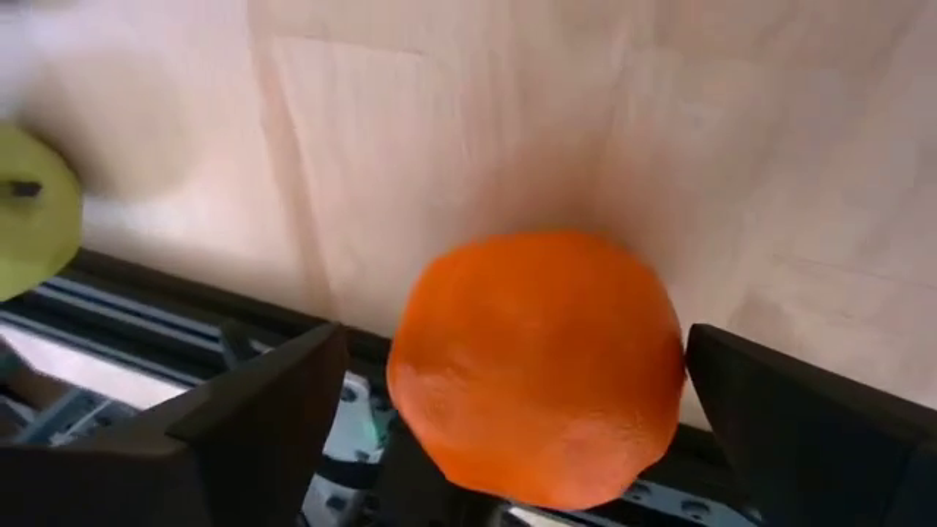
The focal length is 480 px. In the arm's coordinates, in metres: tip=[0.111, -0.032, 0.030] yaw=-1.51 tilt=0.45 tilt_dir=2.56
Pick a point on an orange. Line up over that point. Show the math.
Orange: at (535, 368)
Where the gripper would land: (516, 350)
Offset right in the picture ≈ 0.005 m
Offset up in the picture ≈ 0.007 m, ignoring height (the point only appears below the landing spot because of the viewpoint)
Picture right, in the arm's axes = (cos(yaw), sin(yaw)) = (cos(-1.51), sin(-1.51)) = (0.061, -0.998)
Picture up, in the arm's axes = (-sin(yaw), cos(yaw)) = (0.998, 0.061)
Move = offset right · picture right + offset up · picture up = 0.005 · (0.061, -0.998) + 0.007 · (0.998, 0.061) = (0.007, -0.005) m
Target = tip + move = (0.111, -0.032) + (0.007, -0.005) = (0.118, -0.037) m
Length of the move = √(0.007² + (-0.005)²) = 0.009 m
Lined up before moving (within 0.02 m)? 0.009 < 0.02, so yes
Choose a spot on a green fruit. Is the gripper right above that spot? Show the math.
Green fruit: at (40, 191)
Where the gripper would land: (516, 350)
Offset right in the picture ≈ -0.179 m
Offset up in the picture ≈ -0.002 m
Picture right, in the arm's axes = (cos(yaw), sin(yaw)) = (cos(-1.51), sin(-1.51)) = (0.061, -0.998)
Picture up, in the arm's axes = (-sin(yaw), cos(yaw)) = (0.998, 0.061)
Move = offset right · picture right + offset up · picture up = -0.179 · (0.061, -0.998) + (-0.002) · (0.998, 0.061) = (-0.013, 0.179) m
Target = tip + move = (0.111, -0.032) + (-0.013, 0.179) = (0.098, 0.147) m
Length of the move = √((-0.013)² + 0.179²) = 0.179 m
Lined up (within 0.02 m)? 0.179 ≥ 0.02, so no
